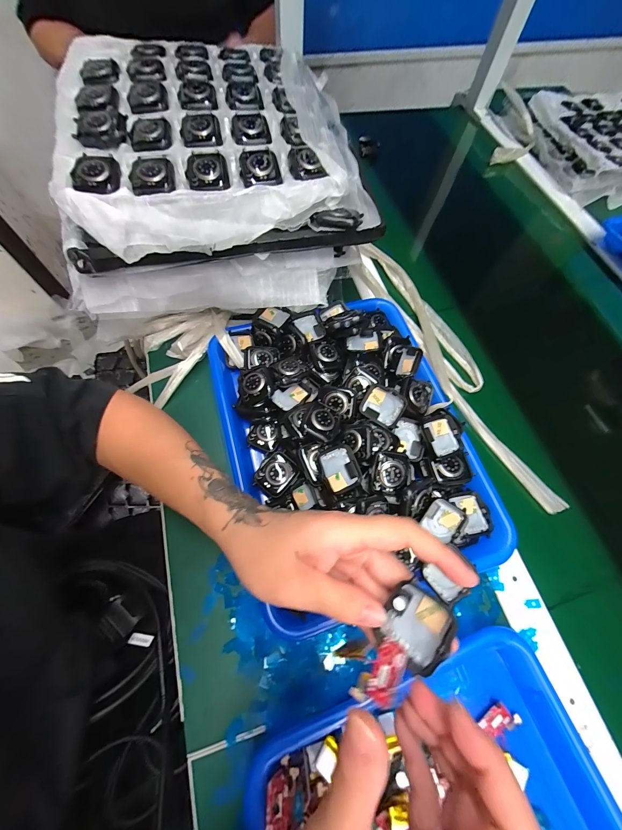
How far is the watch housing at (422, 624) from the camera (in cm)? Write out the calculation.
Edges: (389, 598), (448, 657)
True size ≈ 5.0 cm
Size in the image = √((448 − 389)² + (657 − 598)²) = 83 px
Focal length ≈ 310 px
Depth = focal length × true size / size in the image = 310 × 5.0 / 83 = 18.7 cm
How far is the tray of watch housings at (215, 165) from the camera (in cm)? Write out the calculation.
Edges: (49, 190), (365, 190)
True size ≈ 35.1 cm
Size in the image = 365 − 49 = 316 px
Depth = focal length × true size / size in the image = 310 × 35.1 / 316 = 34.4 cm
